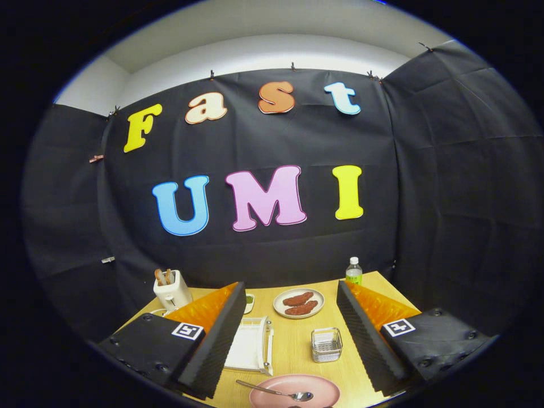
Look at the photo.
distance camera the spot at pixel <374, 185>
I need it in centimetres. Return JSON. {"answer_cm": 88.2}
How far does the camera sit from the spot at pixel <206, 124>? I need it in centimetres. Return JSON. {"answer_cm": 83.0}
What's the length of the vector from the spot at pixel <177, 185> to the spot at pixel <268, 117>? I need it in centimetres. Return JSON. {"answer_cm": 58.9}
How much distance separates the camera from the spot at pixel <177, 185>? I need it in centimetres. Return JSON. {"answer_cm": 82.5}
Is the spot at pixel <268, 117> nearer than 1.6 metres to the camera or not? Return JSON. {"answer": true}
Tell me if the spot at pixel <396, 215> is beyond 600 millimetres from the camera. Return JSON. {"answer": true}
